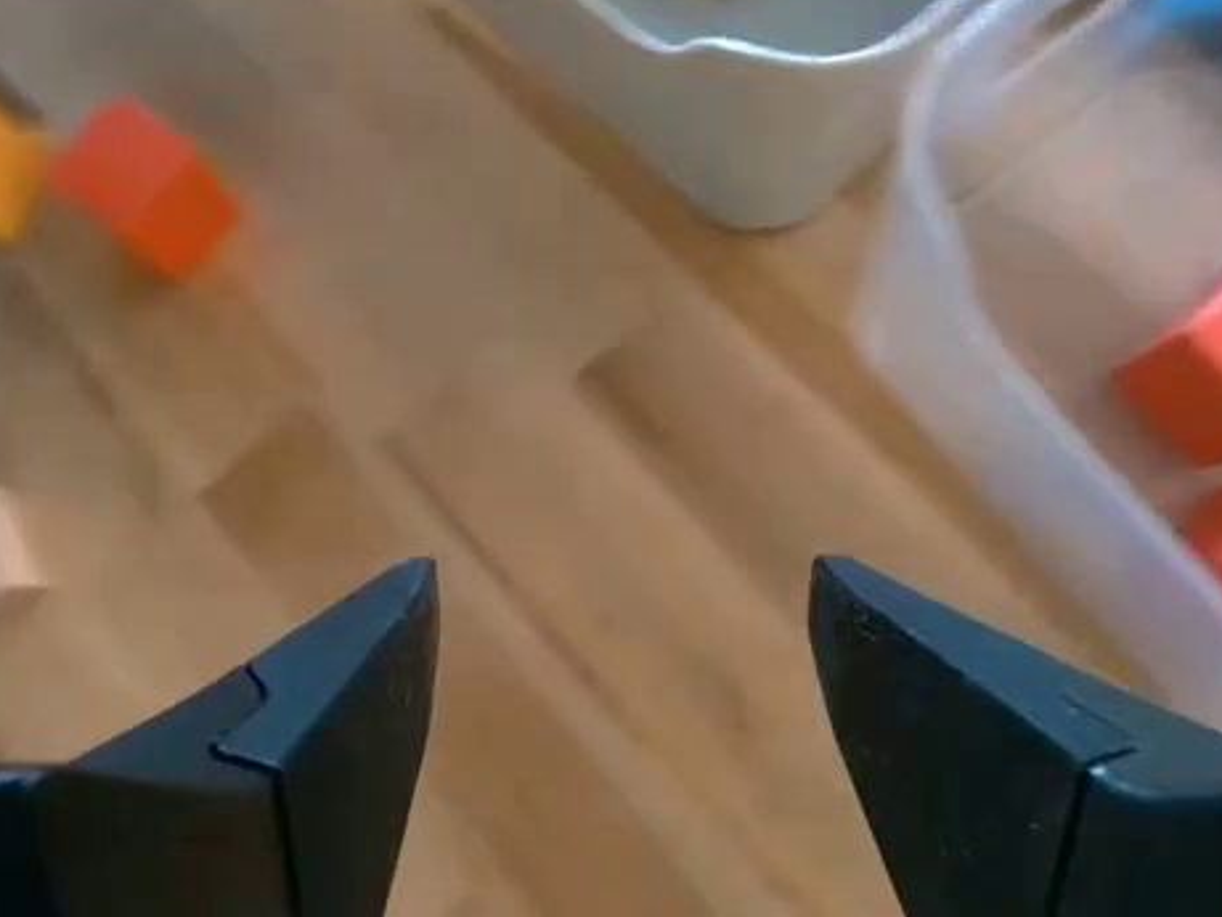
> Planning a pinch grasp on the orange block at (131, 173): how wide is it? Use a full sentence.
The span of the orange block at (131, 173) from edge to edge is 2.9 cm.
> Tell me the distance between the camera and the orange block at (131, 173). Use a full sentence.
The camera is separated from the orange block at (131, 173) by 21.2 cm.
